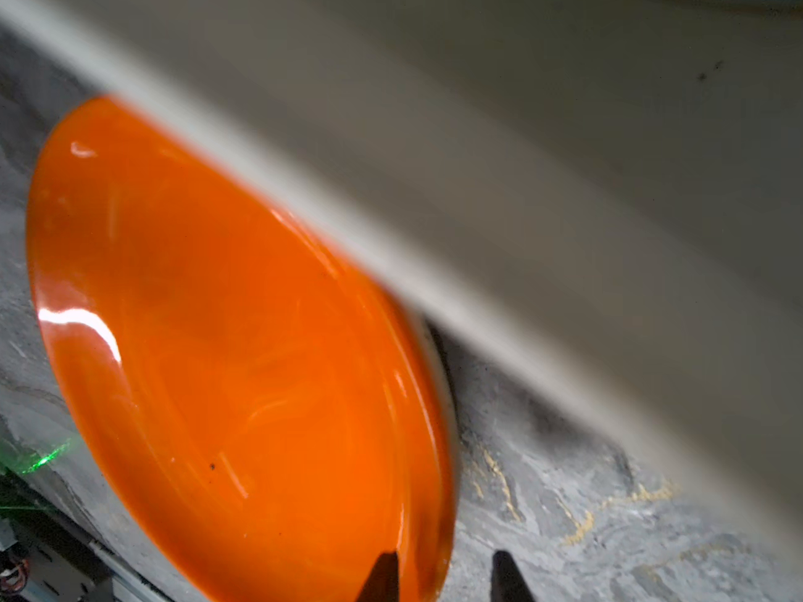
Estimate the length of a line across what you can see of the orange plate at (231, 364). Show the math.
Real span ≈ 14.7 cm
Opposite edges: (26, 228), (448, 565)
Span in the image = √((448 − 26)² + (565 − 228)²) = 540 px
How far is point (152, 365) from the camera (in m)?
0.140
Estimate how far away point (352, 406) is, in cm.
12.2
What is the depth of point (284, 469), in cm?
13.8
